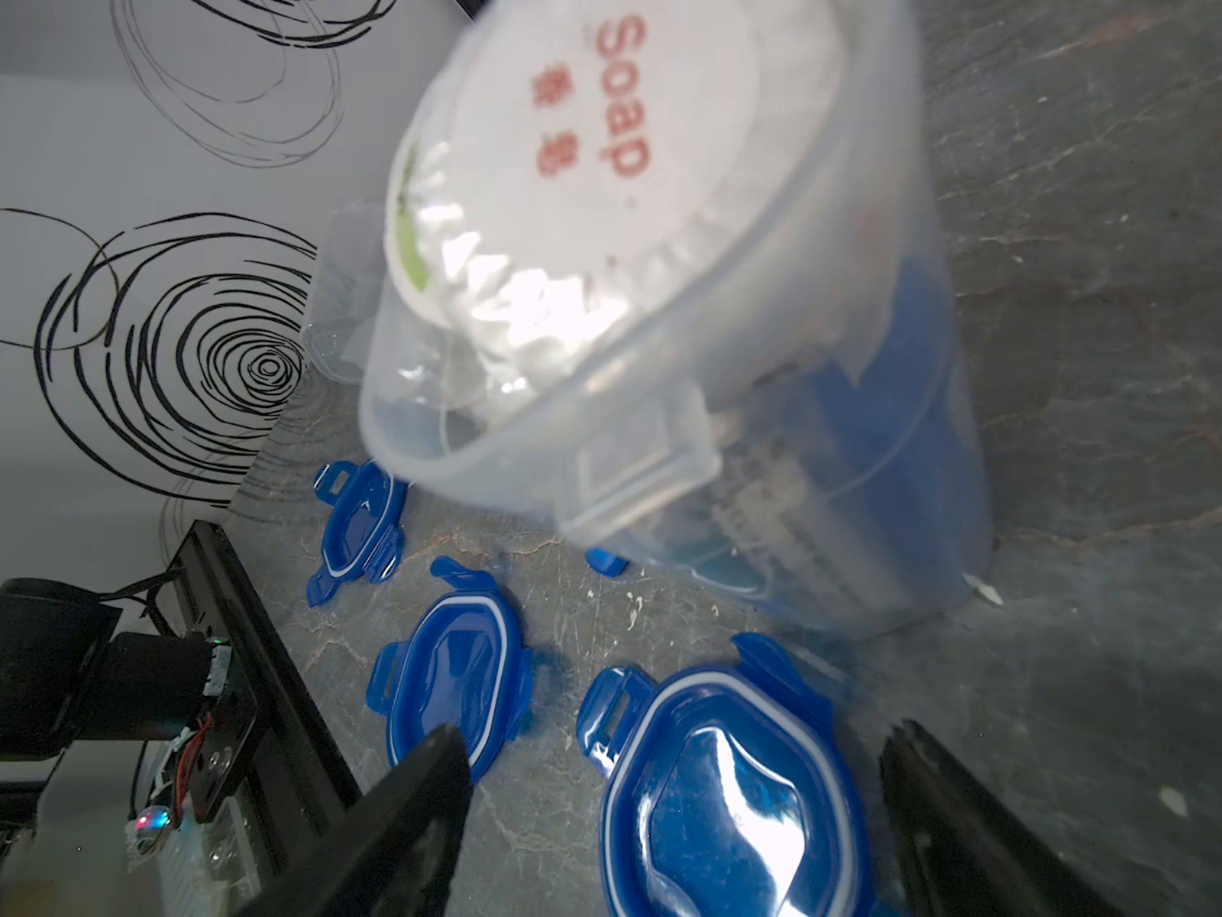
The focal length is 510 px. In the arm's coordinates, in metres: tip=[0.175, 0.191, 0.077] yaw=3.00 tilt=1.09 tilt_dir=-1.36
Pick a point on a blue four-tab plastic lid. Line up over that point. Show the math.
Blue four-tab plastic lid: at (730, 813)
Spot straight below the gripper: (809, 758)
Error right in the image ≈ -0.028 m
Error up in the image ≈ -0.013 m
Image right, in the arm's axes = (cos(yaw), sin(yaw)) = (cos(3.00), sin(3.00)) = (-0.990, 0.141)
Image up, in the arm's axes = (-sin(yaw), cos(yaw)) = (-0.141, -0.990)
Move = error right * image right + error up * image up = -0.028 * (-0.990, 0.141) + (-0.013) * (-0.141, -0.990) = (0.030, 0.009) m
Target = tip + move = (0.175, 0.191) + (0.030, 0.009) = (0.205, 0.200) m
Length of the move = sqrt(0.030^2 + 0.009^2) = 0.031 m
Lined up to begin with (within 0.02 m)? 0.031 >= 0.02, so no
